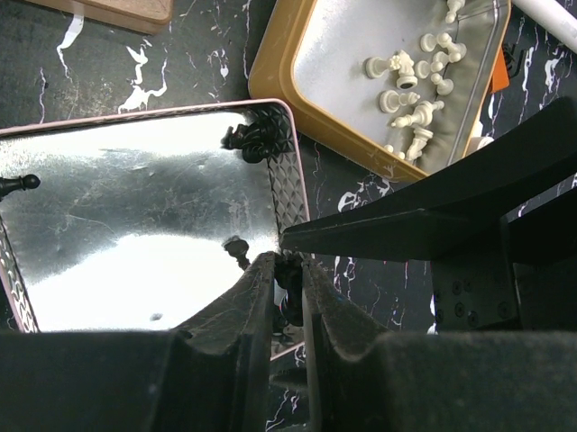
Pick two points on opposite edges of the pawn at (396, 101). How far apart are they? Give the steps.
Actual size ~ 3.3 cm
Edge pixels: (379, 101), (416, 101)
Size in the image = 416 - 379 = 37 px
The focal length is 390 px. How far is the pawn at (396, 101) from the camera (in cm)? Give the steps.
Depth = focal length * actual size / size in the image = 390 * 3.3 / 37 = 34.8 cm
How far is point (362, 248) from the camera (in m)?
0.18
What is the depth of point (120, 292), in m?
0.25
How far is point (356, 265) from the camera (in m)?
0.36
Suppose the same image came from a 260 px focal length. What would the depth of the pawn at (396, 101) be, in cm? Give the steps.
Depth = focal length * actual size / size in the image = 260 * 3.3 / 37 = 23.2 cm
